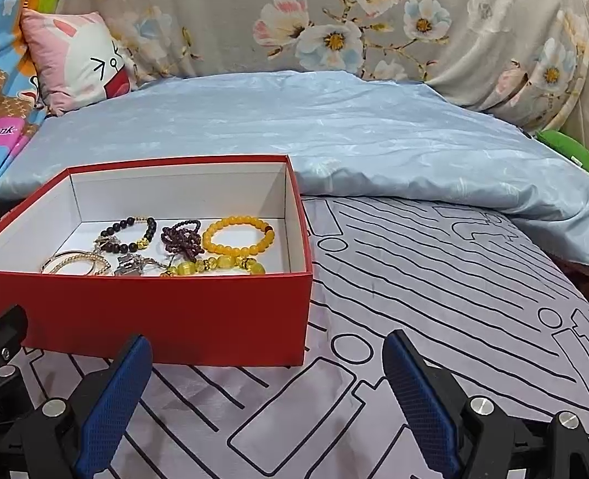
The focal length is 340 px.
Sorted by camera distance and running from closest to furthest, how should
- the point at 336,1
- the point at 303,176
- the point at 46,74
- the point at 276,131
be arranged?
the point at 303,176 → the point at 276,131 → the point at 46,74 → the point at 336,1

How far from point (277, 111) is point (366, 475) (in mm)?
632

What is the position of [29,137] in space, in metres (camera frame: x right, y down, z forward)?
(-0.509, -0.205, 0.491)

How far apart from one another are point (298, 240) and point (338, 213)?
156 millimetres

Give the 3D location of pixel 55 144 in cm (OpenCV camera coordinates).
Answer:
(-40.3, -16.7, 45.8)

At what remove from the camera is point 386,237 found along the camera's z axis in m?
0.314

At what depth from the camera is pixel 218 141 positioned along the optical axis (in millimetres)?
449

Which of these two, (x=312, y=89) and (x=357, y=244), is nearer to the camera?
(x=357, y=244)

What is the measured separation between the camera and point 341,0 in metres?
0.874

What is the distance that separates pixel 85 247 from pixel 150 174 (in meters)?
0.095

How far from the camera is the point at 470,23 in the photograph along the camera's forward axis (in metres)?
0.863

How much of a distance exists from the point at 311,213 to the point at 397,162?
151 mm

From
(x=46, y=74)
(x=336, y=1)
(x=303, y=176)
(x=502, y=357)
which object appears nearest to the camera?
(x=502, y=357)

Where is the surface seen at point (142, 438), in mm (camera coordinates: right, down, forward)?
(-75, 100, 138)

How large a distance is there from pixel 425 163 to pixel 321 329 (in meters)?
0.311

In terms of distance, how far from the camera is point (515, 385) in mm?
168

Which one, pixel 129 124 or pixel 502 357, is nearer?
pixel 502 357

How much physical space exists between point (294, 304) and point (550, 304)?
0.238m

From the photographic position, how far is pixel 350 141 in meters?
0.477

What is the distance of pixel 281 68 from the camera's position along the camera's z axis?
104.1 cm

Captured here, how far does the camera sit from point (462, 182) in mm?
389

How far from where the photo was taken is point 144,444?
13.5 centimetres
